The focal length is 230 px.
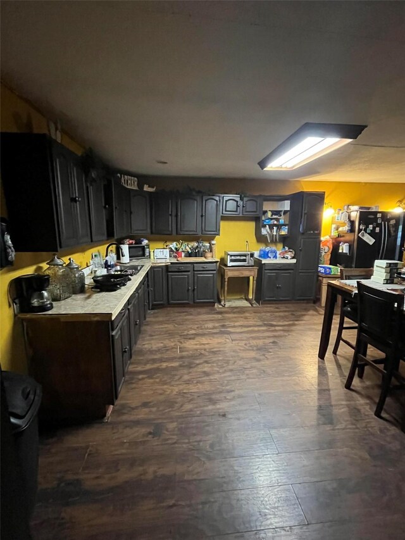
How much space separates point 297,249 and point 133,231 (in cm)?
307

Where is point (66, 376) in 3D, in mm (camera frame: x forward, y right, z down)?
(1778, -1039, 818)

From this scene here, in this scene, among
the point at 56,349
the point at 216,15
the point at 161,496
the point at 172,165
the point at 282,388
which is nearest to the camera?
the point at 216,15

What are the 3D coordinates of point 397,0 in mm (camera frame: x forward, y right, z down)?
(861, 723, -999)

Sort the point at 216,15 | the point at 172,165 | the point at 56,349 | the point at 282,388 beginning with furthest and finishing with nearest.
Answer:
the point at 172,165 > the point at 282,388 > the point at 56,349 > the point at 216,15

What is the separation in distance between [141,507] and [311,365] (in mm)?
2055

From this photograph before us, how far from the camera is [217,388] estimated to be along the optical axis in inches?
87.7

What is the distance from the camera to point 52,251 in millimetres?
1639

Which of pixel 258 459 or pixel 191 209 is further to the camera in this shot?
pixel 191 209

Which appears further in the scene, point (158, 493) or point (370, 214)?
point (370, 214)

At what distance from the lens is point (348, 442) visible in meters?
1.68

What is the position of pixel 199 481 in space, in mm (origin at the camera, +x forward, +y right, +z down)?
(1409, -21, 1282)

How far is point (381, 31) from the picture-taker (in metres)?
1.01

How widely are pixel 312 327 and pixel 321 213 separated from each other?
2.13m

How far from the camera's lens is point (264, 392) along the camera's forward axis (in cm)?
219

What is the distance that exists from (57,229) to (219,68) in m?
1.44

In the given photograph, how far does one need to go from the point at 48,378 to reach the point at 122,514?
1031 millimetres

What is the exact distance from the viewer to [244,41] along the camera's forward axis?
3.57ft

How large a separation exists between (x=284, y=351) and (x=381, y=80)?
103 inches

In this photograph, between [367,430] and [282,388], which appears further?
[282,388]

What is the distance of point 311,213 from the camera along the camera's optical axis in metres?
4.27

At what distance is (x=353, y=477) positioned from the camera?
57.0 inches

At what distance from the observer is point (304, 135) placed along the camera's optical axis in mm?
2131
